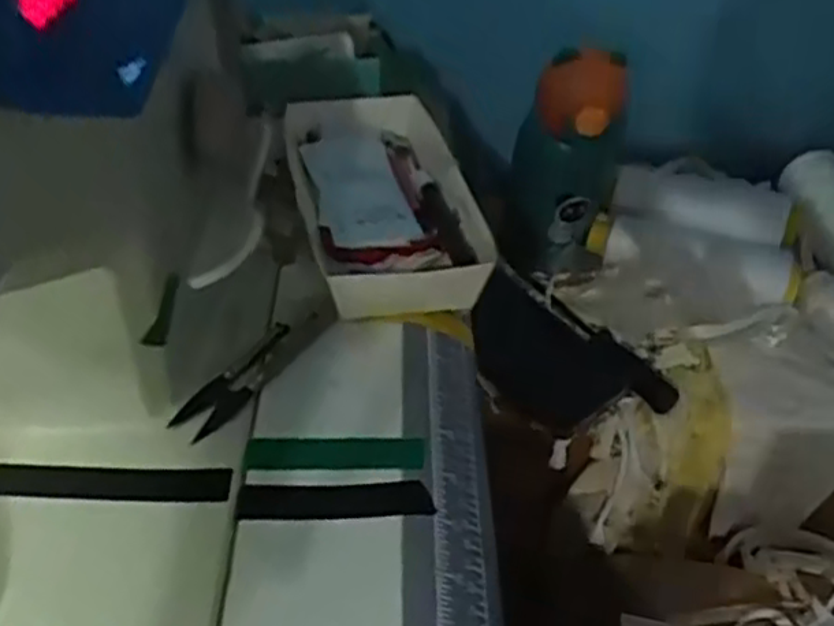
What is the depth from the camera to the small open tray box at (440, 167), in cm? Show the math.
Opposite edges: (390, 96), (390, 316)
Actual span parallel to the image plane: about 13.2 cm
Span in pixels = 316 - 96 = 220 px
Focal length: about 840 px
Depth = focal length * actual span / span in pixels = 840 * 13.2 / 220 = 50.4 cm
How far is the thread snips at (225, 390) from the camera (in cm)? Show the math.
Opposite edges: (168, 427), (289, 325)
Actual span parallel to the image plane: about 7.5 cm
Span in pixels = sqrt((289 - 168)^2 + (427 - 325)^2) = 158 px
Depth = focal length * actual span / span in pixels = 840 * 7.5 / 158 = 39.9 cm
